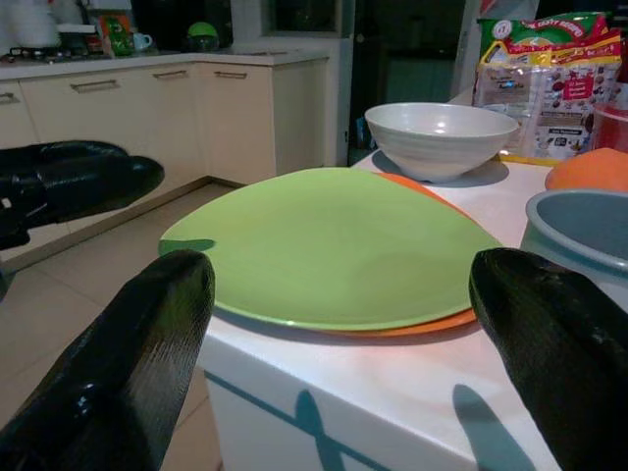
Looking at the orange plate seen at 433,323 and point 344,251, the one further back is point 344,251.
